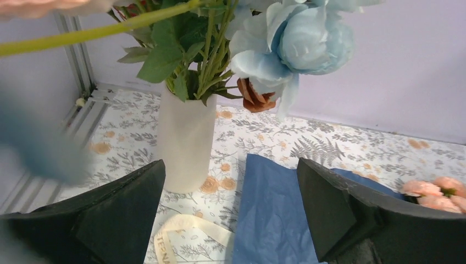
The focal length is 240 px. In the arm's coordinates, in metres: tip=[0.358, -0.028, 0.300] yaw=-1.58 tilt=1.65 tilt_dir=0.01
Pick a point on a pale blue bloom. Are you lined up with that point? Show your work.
Pale blue bloom: at (293, 41)
Spot straight below the gripper: below the picture
Gap right in the picture ≈ 0.018 m
Gap up in the picture ≈ 0.029 m
Picture right, in the arm's axes = (cos(yaw), sin(yaw)) = (cos(-1.58), sin(-1.58)) = (-0.009, -1.000)
Picture up, in the arm's axes = (-sin(yaw), cos(yaw)) = (1.000, -0.009)
Move = gap right × picture right + gap up × picture up = 0.018 × (-0.009, -1.000) + 0.029 × (1.000, -0.009) = (0.029, -0.018) m
Goal = tip + move = (0.358, -0.028) + (0.029, -0.018) = (0.387, -0.046) m
Length of the move = √(0.029² + (-0.018)²) = 0.034 m
Lined up (within 0.02 m)? 0.034 ≥ 0.02, so no
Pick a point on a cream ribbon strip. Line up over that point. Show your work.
Cream ribbon strip: at (180, 222)
Spot straight below the gripper: below the picture
Gap right in the picture ≈ -0.028 m
Gap up in the picture ≈ 0.076 m
Picture right, in the arm's axes = (cos(yaw), sin(yaw)) = (cos(-1.58), sin(-1.58)) = (-0.009, -1.000)
Picture up, in the arm's axes = (-sin(yaw), cos(yaw)) = (1.000, -0.009)
Move = gap right × picture right + gap up × picture up = -0.028 × (-0.009, -1.000) + 0.076 × (1.000, -0.009) = (0.076, 0.027) m
Goal = tip + move = (0.358, -0.028) + (0.076, 0.027) = (0.434, -0.001) m
Length of the move = √(0.076² + 0.027²) = 0.081 m
Lined up already (within 0.02 m)? 0.081 ≥ 0.02, so no
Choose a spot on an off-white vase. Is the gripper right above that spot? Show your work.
Off-white vase: at (187, 118)
Spot straight below the gripper: below the picture
Gap right in the picture ≈ -0.039 m
Gap up in the picture ≈ 0.139 m
Picture right, in the arm's axes = (cos(yaw), sin(yaw)) = (cos(-1.58), sin(-1.58)) = (-0.009, -1.000)
Picture up, in the arm's axes = (-sin(yaw), cos(yaw)) = (1.000, -0.009)
Move = gap right × picture right + gap up × picture up = -0.039 × (-0.009, -1.000) + 0.139 × (1.000, -0.009) = (0.139, 0.038) m
Goal = tip + move = (0.358, -0.028) + (0.139, 0.038) = (0.497, 0.010) m
Length of the move = √(0.139² + 0.038²) = 0.144 m
Lined up (within 0.02 m)? 0.144 ≥ 0.02, so no
